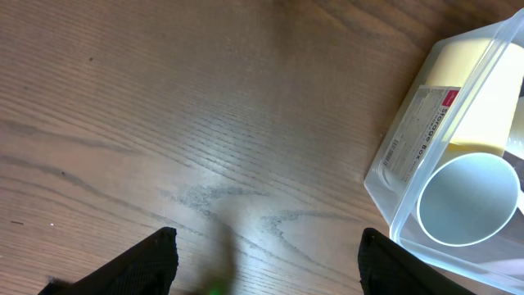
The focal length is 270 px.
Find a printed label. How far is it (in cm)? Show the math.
Location: (434, 98)
Edges: (393, 173), (440, 87)
Size in pixels = √((440 - 393)² + (173 - 87)²) = 98 px
Real size ≈ 7.8 cm
Depth = focal length · real size / size in pixels = 270 · 7.8 / 98 = 21.5 cm
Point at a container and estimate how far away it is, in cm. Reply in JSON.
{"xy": [479, 260], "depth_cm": 22.1}
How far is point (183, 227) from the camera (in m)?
0.305
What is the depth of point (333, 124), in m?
0.271
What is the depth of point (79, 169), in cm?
28.6
